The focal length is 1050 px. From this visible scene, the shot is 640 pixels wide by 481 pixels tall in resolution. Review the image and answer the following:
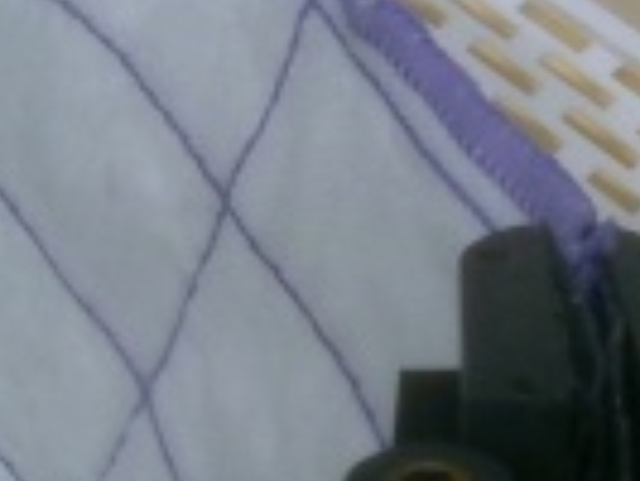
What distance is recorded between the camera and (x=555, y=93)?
247mm

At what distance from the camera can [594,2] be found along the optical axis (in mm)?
256

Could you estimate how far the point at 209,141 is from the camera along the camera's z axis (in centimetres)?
19.6

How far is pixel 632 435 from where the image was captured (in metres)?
0.08

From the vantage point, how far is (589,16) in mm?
254

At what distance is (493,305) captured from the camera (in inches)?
3.52

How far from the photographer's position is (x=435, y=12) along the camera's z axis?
26.6cm

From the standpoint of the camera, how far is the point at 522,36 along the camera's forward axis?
10.13 inches
